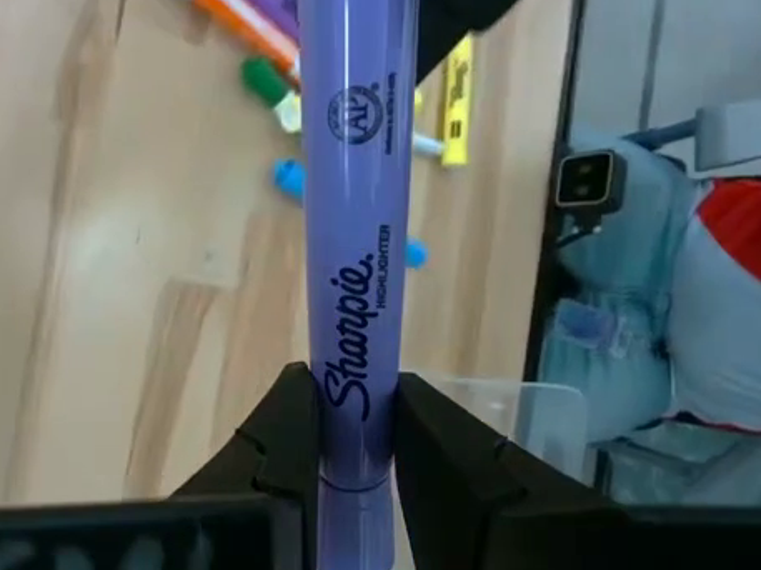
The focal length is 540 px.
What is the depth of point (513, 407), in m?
0.441
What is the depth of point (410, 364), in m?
0.388
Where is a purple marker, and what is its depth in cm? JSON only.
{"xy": [358, 27], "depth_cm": 7.2}
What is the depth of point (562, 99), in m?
0.470
